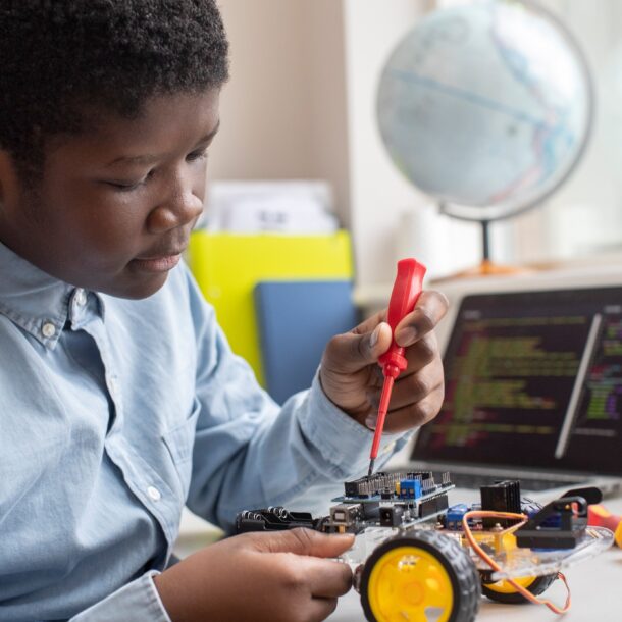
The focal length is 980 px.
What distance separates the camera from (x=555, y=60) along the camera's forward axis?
5.05ft

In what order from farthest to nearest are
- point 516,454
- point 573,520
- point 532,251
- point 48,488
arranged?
point 532,251, point 516,454, point 48,488, point 573,520

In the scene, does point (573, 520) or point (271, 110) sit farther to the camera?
point (271, 110)

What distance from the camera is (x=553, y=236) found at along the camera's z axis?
2119 millimetres

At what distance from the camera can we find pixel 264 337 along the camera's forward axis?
186cm

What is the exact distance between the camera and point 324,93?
7.60 ft

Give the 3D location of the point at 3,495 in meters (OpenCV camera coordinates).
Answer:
(-0.21, 0.13, 0.67)

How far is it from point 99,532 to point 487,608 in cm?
30

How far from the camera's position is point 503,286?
1.42 metres

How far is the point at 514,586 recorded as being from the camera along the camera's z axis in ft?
1.97

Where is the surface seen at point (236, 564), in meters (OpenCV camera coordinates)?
(-0.04, 0.15, 0.58)

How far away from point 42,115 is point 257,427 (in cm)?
47

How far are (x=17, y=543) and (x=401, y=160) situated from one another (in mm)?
1075

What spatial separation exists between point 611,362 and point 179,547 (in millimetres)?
526

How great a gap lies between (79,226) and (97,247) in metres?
0.02

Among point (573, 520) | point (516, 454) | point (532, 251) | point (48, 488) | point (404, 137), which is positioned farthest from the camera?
point (532, 251)

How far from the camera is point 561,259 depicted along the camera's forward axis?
196cm

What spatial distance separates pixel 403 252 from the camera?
199cm

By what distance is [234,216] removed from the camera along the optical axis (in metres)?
2.04

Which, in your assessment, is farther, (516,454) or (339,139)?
(339,139)

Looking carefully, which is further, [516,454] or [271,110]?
[271,110]

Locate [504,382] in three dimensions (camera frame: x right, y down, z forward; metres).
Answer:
(0.24, 0.09, 1.22)

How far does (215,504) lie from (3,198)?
437mm
